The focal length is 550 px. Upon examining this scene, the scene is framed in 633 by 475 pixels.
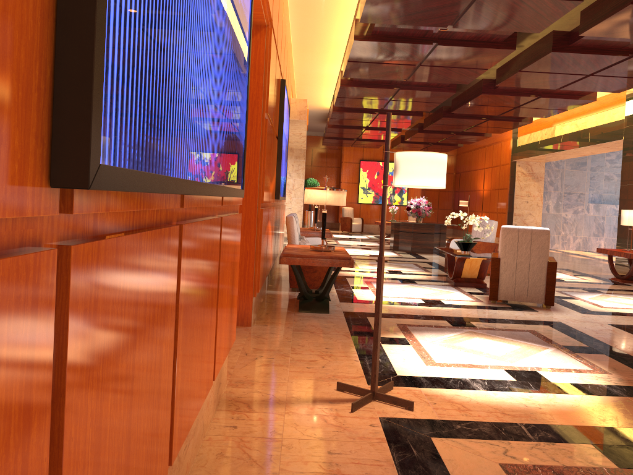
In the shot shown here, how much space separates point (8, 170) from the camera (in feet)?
2.23

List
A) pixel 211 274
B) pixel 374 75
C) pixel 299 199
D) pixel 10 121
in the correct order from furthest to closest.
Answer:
pixel 299 199, pixel 374 75, pixel 211 274, pixel 10 121

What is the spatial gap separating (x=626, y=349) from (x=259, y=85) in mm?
3889

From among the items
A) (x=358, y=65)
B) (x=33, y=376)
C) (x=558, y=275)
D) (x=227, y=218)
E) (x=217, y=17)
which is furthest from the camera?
(x=558, y=275)

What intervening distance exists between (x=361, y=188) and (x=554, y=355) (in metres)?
17.6

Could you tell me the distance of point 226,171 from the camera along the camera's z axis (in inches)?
85.6

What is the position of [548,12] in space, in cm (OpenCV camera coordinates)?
(248, -218, 586)

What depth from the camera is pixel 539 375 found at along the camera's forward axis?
12.5 feet

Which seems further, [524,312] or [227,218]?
[524,312]

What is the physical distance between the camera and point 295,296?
645cm

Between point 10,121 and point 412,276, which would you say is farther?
point 412,276

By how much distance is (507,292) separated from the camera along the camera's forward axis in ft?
21.7

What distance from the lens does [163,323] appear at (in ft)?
4.91

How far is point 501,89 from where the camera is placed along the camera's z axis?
33.4 ft

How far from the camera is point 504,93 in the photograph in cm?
1020

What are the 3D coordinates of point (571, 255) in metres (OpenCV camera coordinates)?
(7.05, 1.11, 15.14)

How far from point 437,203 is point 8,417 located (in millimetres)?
24174

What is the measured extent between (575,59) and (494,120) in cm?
561

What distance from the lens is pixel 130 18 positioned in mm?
945

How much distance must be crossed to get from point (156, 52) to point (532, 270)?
243 inches

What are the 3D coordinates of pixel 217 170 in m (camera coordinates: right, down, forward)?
(-0.35, -0.16, 1.95)

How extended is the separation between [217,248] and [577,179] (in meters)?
17.4

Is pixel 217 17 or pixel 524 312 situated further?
pixel 524 312
